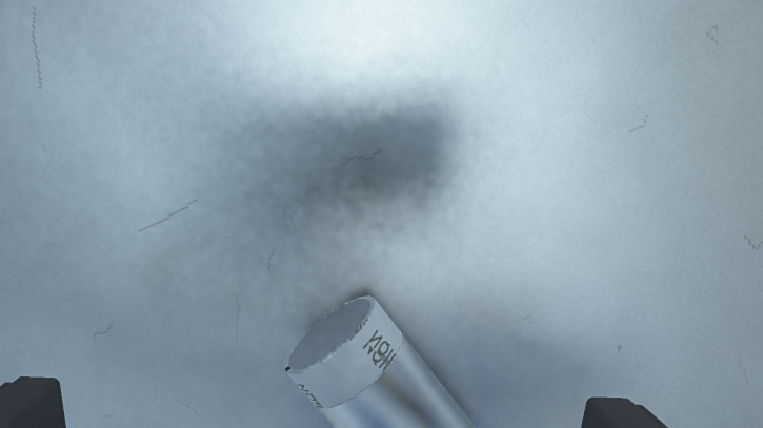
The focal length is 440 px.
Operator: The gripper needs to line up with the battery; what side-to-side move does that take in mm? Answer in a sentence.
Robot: The arm's lateral step to align the jaws with the battery is 15 millimetres to the right.
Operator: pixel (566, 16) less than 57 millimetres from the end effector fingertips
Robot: No
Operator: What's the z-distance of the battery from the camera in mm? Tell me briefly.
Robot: The camera depth at the battery is 91 millimetres.
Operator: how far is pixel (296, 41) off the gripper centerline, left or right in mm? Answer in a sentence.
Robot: Lining my fingers up with pixel (296, 41) takes a sideways move of 6 millimetres to the left.
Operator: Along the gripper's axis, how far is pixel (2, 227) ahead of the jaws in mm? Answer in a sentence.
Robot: Along where the gripper points, the separation between its tips and pixel (2, 227) is 40 millimetres.
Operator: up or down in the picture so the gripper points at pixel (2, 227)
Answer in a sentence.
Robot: Per the wrist feed, pointing the jaws at pixel (2, 227) needs a move up.
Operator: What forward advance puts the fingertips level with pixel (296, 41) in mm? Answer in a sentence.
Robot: Looking down the gripper's axis, the fingertips are behind pixel (296, 41) by 37 millimetres.
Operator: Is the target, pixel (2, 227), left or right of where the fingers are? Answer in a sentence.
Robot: For alignment with pixel (2, 227), the direction of travel is left.
